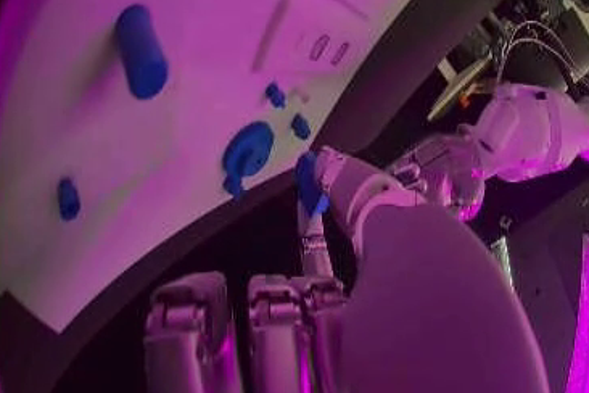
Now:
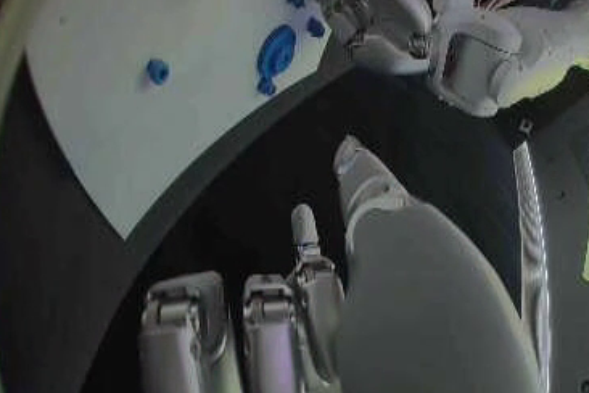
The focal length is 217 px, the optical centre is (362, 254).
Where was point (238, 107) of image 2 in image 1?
[196, 207]
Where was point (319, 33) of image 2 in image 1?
[305, 133]
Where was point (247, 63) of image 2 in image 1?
[206, 163]
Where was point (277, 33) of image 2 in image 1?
[249, 130]
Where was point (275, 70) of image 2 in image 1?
[245, 171]
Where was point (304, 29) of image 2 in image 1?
[286, 128]
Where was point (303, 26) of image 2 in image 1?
[284, 124]
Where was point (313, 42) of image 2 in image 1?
[296, 143]
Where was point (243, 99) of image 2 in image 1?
[203, 199]
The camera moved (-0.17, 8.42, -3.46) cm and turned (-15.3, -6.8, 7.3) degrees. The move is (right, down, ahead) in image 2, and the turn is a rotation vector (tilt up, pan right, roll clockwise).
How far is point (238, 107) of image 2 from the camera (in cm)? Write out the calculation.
Same point in image 1: (196, 207)
Lens distortion: too large to triangulate
Depth by eye ≈ 23.4 cm
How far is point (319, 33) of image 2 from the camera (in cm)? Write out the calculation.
Same point in image 1: (305, 133)
Lens distortion: too large to triangulate
Depth by eye ≈ 24.4 cm
